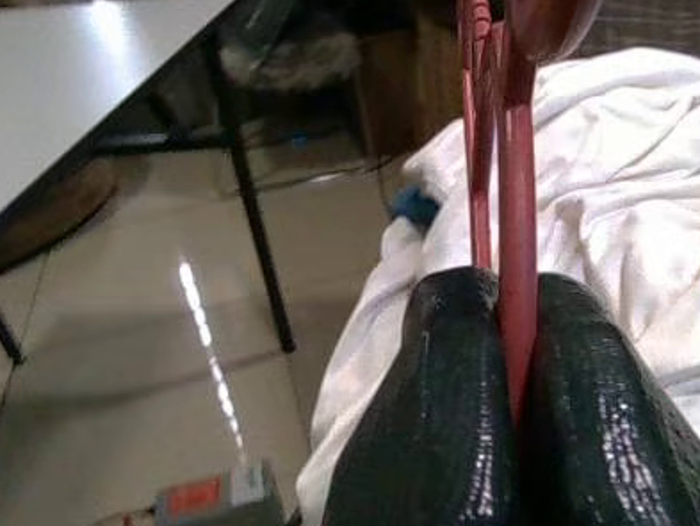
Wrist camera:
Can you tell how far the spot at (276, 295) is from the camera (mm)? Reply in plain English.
Looks like 1275 mm.

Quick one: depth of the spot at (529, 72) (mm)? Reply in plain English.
It's roughly 75 mm from the lens.

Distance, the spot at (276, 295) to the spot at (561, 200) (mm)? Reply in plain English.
About 1017 mm, straight-line.

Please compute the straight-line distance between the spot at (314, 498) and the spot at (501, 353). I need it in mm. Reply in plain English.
~210 mm

